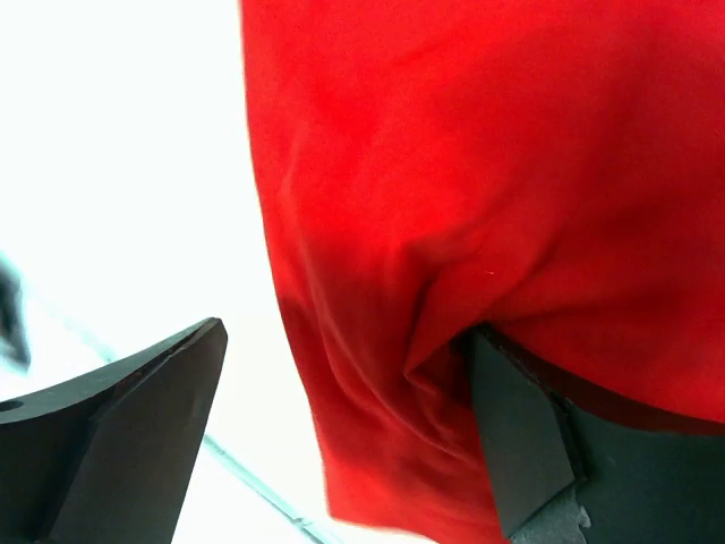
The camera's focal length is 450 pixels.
From the spot at column 417, row 322, how far is the spot at column 163, row 289?
[a] 3 centimetres
[b] 9 centimetres
[c] 15 centimetres
[d] 5 centimetres
Answer: [c] 15 centimetres
How far is the spot at column 163, row 289 from where the picture was taken?
[a] 6 centimetres
[b] 23 centimetres
[c] 12 centimetres
Answer: [b] 23 centimetres
Which is closer to the camera if you compare the spot at column 314, row 303 and the spot at column 19, row 309?
[a] the spot at column 314, row 303
[b] the spot at column 19, row 309
Answer: [a] the spot at column 314, row 303
Okay, the spot at column 409, row 299 versus the spot at column 92, row 345: which one's closer to the camera?
[a] the spot at column 92, row 345
[b] the spot at column 409, row 299
Answer: [b] the spot at column 409, row 299
Compute the depth of the spot at column 126, row 244 in camera coordinates.
[a] 23 centimetres
[b] 13 centimetres
Answer: [a] 23 centimetres
Need depth of the spot at column 417, row 322 from the camera.
[a] 6 centimetres
[b] 13 centimetres
Answer: [b] 13 centimetres
